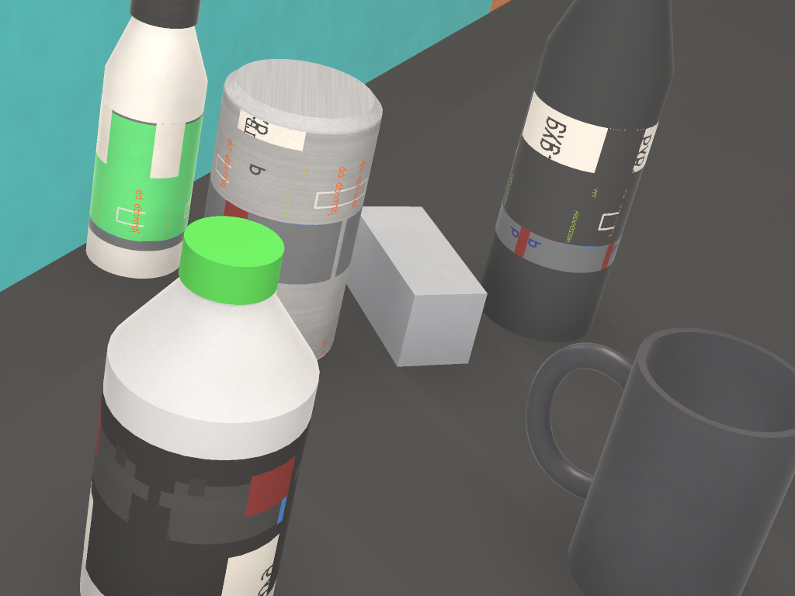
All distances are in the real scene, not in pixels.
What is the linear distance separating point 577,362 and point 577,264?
0.141 m

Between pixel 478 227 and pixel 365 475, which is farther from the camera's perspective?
pixel 478 227

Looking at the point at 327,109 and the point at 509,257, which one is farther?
the point at 509,257

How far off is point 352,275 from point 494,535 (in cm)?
18.2

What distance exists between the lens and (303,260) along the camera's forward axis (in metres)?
0.575

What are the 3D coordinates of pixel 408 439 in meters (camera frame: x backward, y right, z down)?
(-0.584, 0.005, 0.060)

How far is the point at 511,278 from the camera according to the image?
0.668 m

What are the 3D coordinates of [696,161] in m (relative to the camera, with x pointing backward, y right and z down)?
(-0.915, 0.198, -0.090)

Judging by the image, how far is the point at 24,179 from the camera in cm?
103.0

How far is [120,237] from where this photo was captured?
0.638 meters

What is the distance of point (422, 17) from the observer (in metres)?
1.653

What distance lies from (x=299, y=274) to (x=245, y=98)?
77 mm

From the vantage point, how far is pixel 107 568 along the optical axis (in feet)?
1.460

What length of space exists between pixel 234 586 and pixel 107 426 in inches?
2.65

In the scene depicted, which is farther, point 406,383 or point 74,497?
point 406,383

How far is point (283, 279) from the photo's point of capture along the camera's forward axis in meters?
0.578

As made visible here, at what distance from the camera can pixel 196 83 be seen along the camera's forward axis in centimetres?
61.3

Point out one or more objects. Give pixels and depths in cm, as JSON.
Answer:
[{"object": "mug", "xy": [675, 462], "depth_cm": 47.7}]
